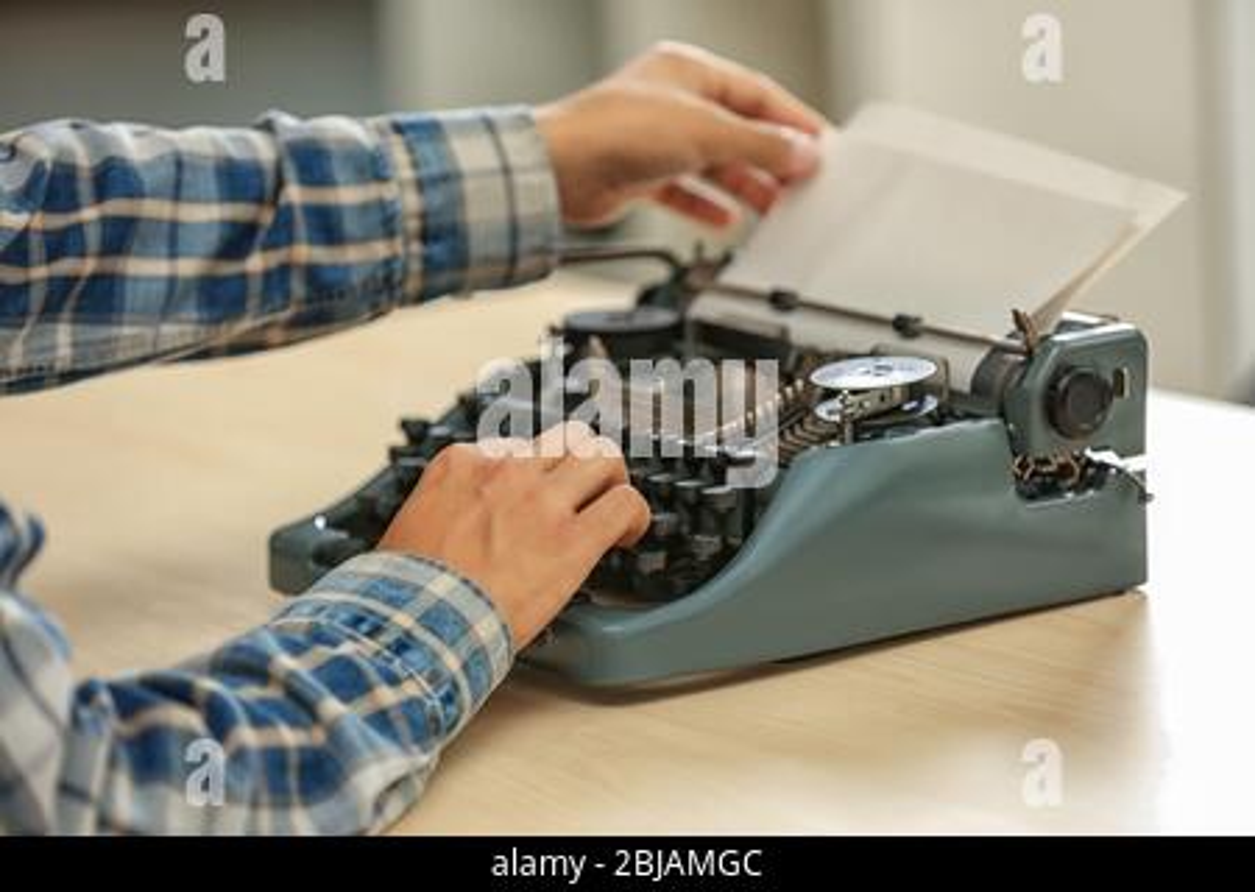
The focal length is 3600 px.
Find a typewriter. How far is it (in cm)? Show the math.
Position in the image: (832, 475)
Endpoints: (271, 542), (1142, 450)
Size in the image = sqrt((1142 - 271)^2 + (542 - 450)^2) = 876 px
Physical size: about 37.0 cm
Depth = focal length * physical size / size in the image = 3600 * 37.0 / 876 = 152.1 cm
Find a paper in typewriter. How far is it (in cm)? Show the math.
Position in the image: (949, 224)
Endpoints: (754, 235), (1178, 202)
Size in the image = sqrt((1178 - 754)^2 + (235 - 202)^2) = 425 px
Physical size: about 19.2 cm
Depth = focal length * physical size / size in the image = 3600 * 19.2 / 425 = 162.6 cm
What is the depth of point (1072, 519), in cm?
154.1
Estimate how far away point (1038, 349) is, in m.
1.54
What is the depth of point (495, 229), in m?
1.76
